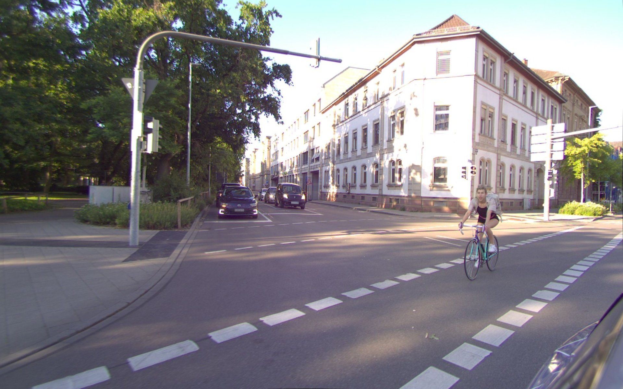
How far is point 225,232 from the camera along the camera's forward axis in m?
10.2

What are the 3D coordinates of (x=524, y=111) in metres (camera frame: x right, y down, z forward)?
(19.56, -6.92, 28.97)

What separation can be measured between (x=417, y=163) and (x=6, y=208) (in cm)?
2361

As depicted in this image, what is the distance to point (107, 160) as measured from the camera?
43.9 m

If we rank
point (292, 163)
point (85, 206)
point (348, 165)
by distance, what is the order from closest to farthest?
point (85, 206) < point (348, 165) < point (292, 163)

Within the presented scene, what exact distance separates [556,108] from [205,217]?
130ft

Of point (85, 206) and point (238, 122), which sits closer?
point (85, 206)

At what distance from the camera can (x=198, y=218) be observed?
43.0 ft

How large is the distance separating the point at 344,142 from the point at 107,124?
2848 centimetres

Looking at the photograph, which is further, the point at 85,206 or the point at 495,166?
the point at 495,166

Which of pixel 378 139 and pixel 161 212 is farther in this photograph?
pixel 378 139

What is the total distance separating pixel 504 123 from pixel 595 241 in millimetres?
18939

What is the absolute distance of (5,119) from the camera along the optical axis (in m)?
14.2

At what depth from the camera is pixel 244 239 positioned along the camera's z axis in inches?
355

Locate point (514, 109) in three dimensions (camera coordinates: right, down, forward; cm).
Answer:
(1758, -664, 2732)

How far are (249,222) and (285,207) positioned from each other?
9.51m

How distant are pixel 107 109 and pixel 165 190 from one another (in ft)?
13.8

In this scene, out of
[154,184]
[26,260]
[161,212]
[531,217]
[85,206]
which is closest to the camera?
[26,260]

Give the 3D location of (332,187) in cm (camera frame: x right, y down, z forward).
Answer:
(315, -38, 4102)

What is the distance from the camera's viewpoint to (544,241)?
9923mm

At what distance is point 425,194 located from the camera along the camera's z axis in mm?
23149

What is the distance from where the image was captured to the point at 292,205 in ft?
74.0

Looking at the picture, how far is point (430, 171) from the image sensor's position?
23.0 metres
